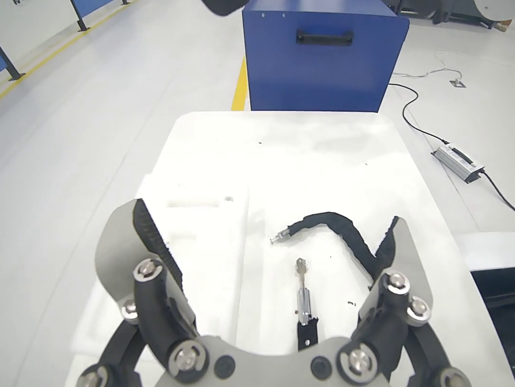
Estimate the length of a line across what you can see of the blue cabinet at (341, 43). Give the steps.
True size ≈ 40.2 cm
Edges: (244, 42), (402, 44)
Apparent size = sqrt((402 - 244)^2 + (44 - 42)^2) = 158 px
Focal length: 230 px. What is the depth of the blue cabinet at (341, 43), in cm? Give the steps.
Distance = focal length * true size / apparent size = 230 * 40.2 / 158 = 58.5 cm
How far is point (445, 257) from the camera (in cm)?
37.6
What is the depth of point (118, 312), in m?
0.294
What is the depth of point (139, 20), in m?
3.094
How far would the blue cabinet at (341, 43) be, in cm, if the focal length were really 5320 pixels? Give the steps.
Distance = focal length * true size / apparent size = 5320 * 40.2 / 158 = 1353.6 cm
